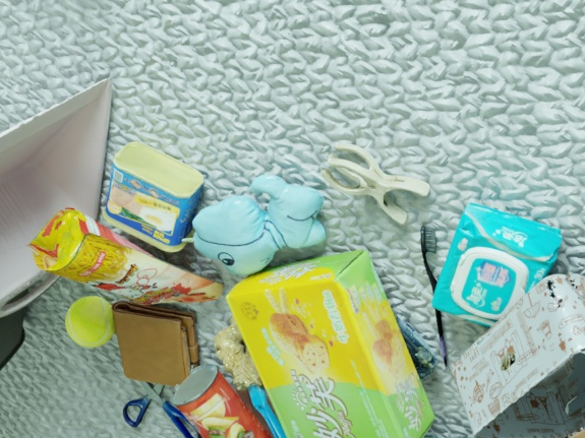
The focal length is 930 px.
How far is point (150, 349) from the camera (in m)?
1.17
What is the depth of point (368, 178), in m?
0.87
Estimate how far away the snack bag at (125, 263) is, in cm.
105.2
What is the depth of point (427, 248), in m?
0.95
